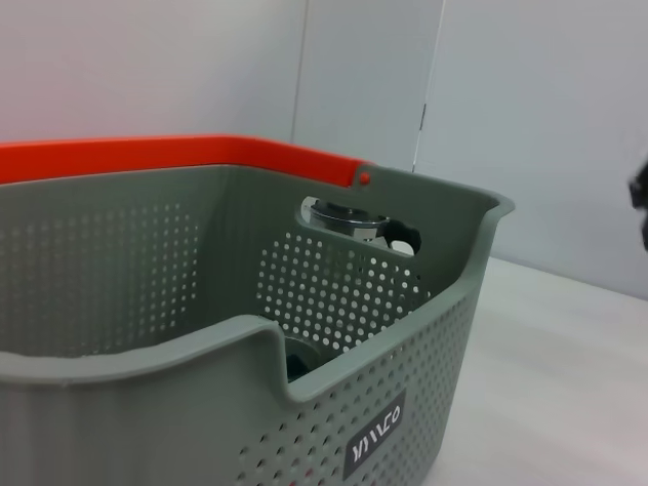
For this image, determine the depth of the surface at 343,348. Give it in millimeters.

510 mm

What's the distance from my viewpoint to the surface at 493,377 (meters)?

0.572 m

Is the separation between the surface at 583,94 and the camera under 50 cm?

No

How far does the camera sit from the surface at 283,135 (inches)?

26.2 in

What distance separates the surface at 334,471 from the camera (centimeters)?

26.8 cm

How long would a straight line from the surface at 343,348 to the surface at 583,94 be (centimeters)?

54.7 cm

